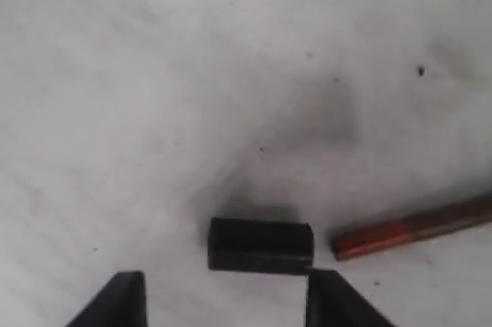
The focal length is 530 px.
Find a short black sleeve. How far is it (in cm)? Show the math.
Location: (261, 246)
Edge pixels: (207, 243), (314, 250)
Size in the image = √((314 − 207)² + (250 − 243)²) = 107 px
Actual size ≈ 3.5 cm
Distance = focal length × actual size ÷ size in the image = 530 × 3.5 ÷ 107 = 17.3 cm
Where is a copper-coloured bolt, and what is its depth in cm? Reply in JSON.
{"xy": [444, 216], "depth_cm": 18.6}
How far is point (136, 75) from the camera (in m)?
0.183
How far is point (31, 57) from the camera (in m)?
0.180
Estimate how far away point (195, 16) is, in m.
0.183
